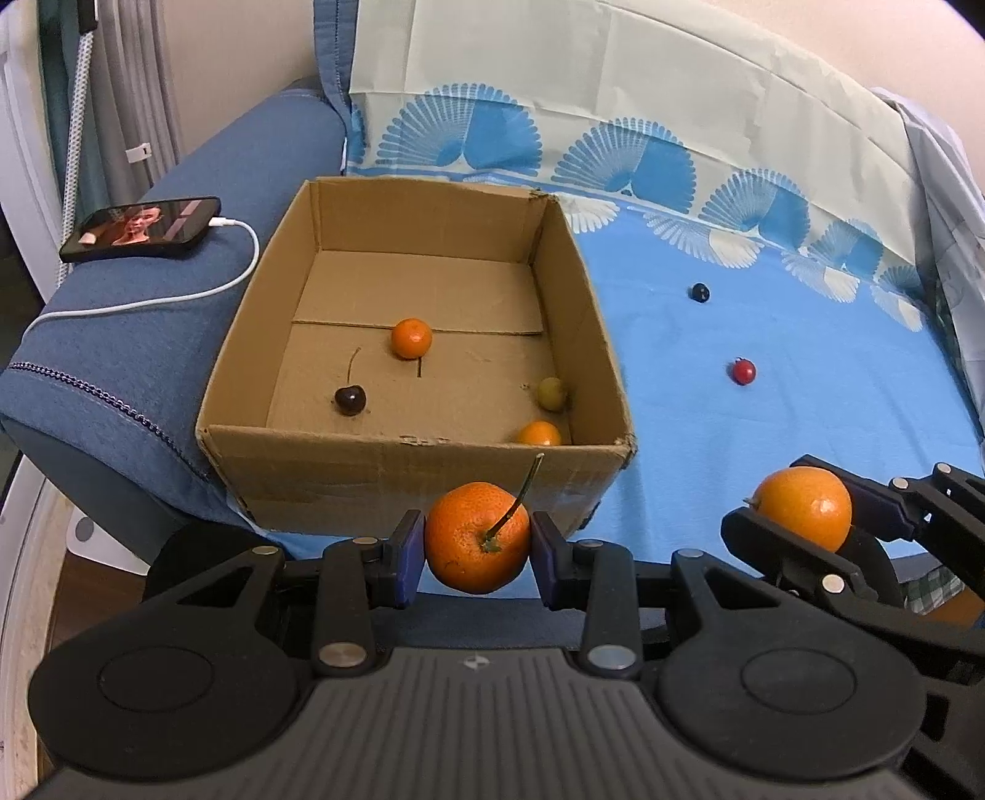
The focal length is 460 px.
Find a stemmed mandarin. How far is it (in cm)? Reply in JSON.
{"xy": [474, 538], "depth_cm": 12.8}
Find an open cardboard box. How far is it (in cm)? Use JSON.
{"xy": [406, 468], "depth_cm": 27.3}
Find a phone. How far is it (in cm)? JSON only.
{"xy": [141, 229], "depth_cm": 28.7}
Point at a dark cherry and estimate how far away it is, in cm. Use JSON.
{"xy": [350, 400], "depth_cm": 36.7}
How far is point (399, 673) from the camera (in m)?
0.056
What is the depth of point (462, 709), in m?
0.051
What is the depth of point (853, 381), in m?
0.540
